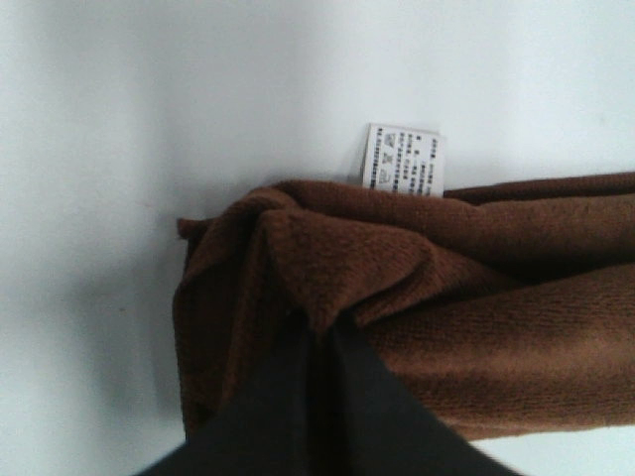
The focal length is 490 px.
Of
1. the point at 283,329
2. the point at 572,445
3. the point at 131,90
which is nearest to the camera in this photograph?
the point at 283,329

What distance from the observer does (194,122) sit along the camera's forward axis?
0.14 m

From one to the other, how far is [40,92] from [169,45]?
36 millimetres

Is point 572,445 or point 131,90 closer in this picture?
point 131,90

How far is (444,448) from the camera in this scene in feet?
0.21

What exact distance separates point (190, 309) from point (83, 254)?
34 millimetres

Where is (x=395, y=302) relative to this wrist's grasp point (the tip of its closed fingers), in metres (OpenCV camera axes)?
(0.022, -0.008, 0.012)

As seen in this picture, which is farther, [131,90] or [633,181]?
[633,181]

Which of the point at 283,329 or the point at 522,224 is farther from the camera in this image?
the point at 522,224

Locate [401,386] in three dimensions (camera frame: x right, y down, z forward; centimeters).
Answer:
(1.5, 2.9, 8.4)

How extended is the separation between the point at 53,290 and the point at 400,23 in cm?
13.2

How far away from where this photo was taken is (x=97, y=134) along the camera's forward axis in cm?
13.8

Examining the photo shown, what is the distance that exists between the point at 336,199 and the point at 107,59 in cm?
7.5

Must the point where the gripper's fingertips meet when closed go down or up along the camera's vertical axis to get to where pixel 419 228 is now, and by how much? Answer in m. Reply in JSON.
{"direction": "up", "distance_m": 0.028}

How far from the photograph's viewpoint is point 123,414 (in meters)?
0.15

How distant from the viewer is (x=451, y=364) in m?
0.13

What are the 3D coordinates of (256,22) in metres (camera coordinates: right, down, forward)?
(-0.017, -0.057, 0.145)

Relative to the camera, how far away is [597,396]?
0.15 metres

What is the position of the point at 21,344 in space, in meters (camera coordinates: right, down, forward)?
(-0.084, 0.037, 0.141)

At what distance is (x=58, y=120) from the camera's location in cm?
13.5

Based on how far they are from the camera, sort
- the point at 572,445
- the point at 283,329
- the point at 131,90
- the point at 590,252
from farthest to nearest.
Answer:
the point at 572,445 → the point at 590,252 → the point at 131,90 → the point at 283,329

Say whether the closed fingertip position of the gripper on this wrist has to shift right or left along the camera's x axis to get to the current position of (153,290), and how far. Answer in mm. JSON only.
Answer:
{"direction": "left", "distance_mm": 49}

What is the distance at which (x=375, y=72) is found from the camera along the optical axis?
0.16 meters

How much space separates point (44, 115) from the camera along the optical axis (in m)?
0.13

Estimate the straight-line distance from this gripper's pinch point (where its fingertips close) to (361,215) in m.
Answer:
0.04

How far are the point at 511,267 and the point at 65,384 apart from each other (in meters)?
0.14

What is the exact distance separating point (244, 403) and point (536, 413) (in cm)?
10.5
